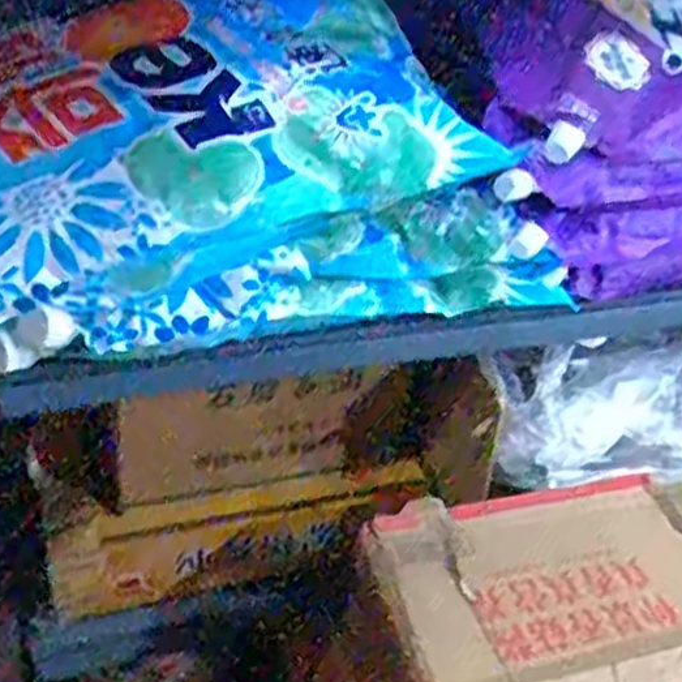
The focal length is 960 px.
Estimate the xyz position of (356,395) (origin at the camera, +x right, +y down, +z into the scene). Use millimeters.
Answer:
(15, 54, 938)

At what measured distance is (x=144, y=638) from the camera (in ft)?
3.374

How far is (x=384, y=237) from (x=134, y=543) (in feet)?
1.462

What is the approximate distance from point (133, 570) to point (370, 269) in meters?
0.442

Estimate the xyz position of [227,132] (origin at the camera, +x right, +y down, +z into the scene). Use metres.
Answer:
(-0.086, -0.158, 0.731)

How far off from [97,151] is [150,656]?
0.571m

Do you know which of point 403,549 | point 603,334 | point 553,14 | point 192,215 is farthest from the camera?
point 603,334

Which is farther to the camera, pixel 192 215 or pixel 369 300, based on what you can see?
pixel 369 300

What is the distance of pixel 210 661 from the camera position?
1.025m

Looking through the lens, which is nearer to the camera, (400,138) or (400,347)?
(400,138)

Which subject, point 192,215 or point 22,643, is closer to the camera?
point 192,215

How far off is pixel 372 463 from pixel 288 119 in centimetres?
39.4

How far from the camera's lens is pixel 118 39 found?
0.802 meters

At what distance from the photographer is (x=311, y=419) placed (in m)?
0.958

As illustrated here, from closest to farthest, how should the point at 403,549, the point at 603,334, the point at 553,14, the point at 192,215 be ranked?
the point at 192,215, the point at 553,14, the point at 403,549, the point at 603,334

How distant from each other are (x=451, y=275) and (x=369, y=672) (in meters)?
0.373

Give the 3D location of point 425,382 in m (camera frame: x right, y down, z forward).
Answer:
(0.082, 0.040, 0.924)

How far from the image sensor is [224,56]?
783mm

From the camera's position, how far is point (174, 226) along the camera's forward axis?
711mm

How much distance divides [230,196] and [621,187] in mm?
359

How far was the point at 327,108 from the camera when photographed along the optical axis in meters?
0.736

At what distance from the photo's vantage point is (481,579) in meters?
0.884

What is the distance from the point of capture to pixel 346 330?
871 millimetres
